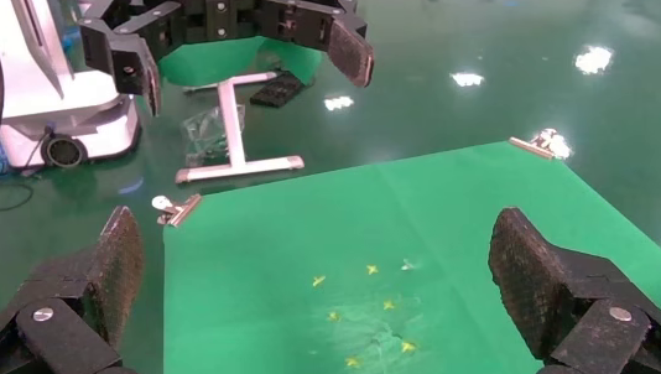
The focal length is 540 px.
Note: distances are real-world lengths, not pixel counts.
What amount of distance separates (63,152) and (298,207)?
1.844m

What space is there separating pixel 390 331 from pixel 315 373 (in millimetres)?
97

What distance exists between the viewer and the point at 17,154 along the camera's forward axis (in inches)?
85.56

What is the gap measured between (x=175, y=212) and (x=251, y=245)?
0.478 ft

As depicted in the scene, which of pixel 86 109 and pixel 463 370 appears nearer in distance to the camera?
pixel 463 370

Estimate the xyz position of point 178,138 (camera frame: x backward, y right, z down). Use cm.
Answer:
(-252.5, -72.6, -23.4)

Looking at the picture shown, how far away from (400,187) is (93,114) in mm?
1838

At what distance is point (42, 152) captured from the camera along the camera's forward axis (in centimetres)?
218.5

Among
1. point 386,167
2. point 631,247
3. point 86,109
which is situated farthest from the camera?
point 86,109

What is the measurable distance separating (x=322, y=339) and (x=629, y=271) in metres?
0.374

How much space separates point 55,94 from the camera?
2.154m

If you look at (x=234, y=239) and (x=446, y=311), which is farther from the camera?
(x=234, y=239)

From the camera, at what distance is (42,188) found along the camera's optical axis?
216.0 centimetres

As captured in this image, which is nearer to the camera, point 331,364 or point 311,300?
point 331,364

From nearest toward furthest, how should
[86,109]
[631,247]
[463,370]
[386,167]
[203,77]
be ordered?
[463,370] < [631,247] < [386,167] < [203,77] < [86,109]

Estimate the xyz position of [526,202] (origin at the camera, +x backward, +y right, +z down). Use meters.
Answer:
(-0.781, 0.271, 0.022)

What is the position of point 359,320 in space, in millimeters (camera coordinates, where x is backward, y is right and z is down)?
(-601, 31, 147)

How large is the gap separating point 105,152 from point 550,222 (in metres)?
2.065

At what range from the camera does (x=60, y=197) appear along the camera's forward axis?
2.122 meters

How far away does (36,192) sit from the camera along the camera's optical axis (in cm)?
213.6

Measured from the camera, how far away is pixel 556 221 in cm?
74.5

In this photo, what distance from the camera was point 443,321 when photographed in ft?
1.971

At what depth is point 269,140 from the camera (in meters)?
2.294
